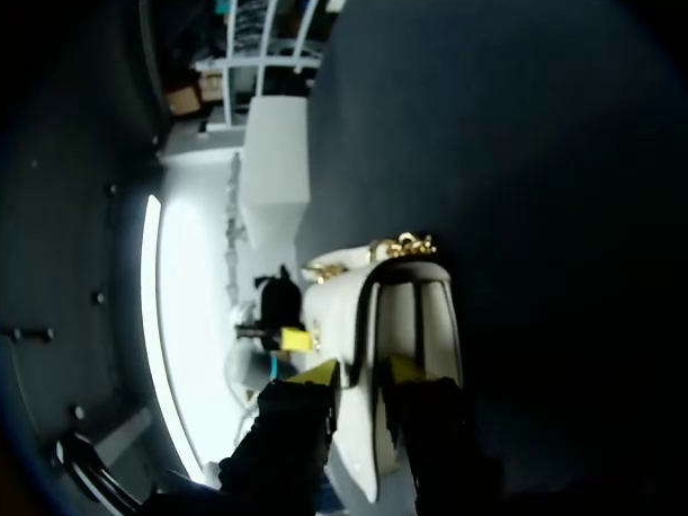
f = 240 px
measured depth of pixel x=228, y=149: 2832 millimeters
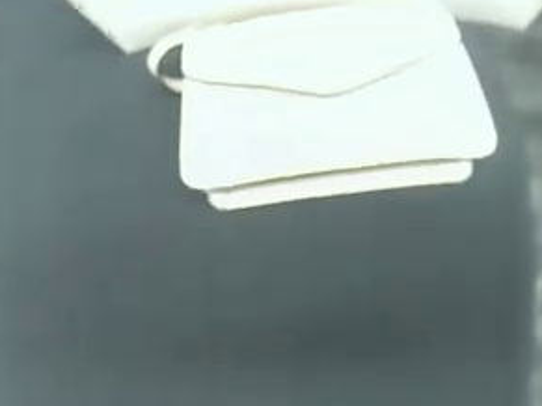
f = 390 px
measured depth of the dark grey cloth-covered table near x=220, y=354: 281 millimeters
